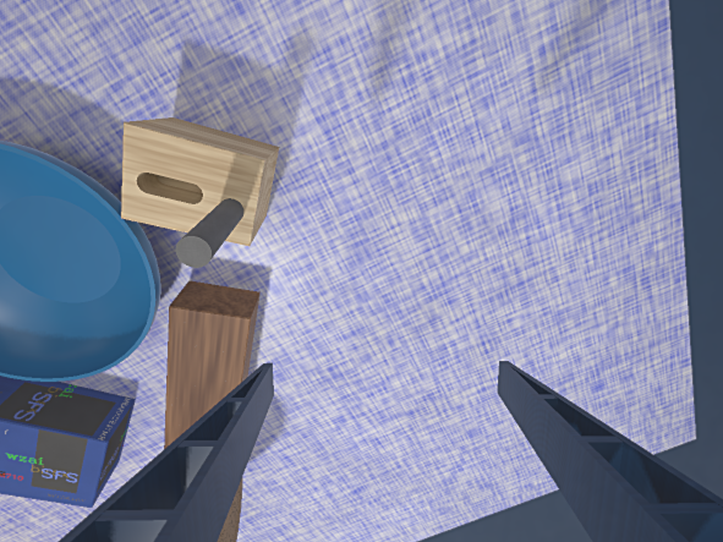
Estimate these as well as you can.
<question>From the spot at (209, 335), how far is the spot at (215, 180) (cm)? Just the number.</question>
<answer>12</answer>
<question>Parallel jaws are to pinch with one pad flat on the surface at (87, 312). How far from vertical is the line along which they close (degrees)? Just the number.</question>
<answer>24</answer>
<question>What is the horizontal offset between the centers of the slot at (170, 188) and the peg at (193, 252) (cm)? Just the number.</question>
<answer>3</answer>
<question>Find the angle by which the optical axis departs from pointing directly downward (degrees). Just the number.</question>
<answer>27</answer>
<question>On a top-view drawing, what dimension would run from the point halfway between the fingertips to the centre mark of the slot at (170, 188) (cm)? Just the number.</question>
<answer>12</answer>
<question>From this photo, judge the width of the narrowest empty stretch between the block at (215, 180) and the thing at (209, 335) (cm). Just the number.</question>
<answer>6</answer>
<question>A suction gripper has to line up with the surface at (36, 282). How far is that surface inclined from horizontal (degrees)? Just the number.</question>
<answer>0</answer>
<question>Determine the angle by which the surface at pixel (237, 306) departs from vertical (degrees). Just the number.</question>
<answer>0</answer>
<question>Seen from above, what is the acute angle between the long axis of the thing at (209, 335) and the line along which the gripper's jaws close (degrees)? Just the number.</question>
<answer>76</answer>
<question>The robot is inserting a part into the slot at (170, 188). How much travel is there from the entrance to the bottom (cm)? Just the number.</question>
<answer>2</answer>
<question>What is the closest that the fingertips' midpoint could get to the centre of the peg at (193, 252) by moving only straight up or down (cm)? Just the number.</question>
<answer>9</answer>
